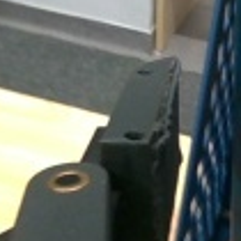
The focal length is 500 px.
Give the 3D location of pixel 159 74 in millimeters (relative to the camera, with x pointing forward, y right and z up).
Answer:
(96, 8, 9)

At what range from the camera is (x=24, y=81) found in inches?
62.20

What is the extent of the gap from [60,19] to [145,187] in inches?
68.21

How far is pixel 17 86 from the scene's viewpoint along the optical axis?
1.560 m

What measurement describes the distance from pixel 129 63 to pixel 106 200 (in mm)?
1596

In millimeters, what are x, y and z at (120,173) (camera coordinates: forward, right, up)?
(77, 0, -8)

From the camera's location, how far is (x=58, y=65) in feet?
5.389

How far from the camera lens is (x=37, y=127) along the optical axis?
485 mm

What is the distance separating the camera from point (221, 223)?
0.356 meters

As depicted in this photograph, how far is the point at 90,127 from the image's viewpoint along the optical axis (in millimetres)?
482

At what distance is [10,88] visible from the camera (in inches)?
61.20

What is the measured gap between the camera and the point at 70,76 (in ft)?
5.240

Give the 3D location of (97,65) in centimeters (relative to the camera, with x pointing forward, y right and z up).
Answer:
(163.9, -6.7, 18.0)

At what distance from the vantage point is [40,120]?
1.615 ft
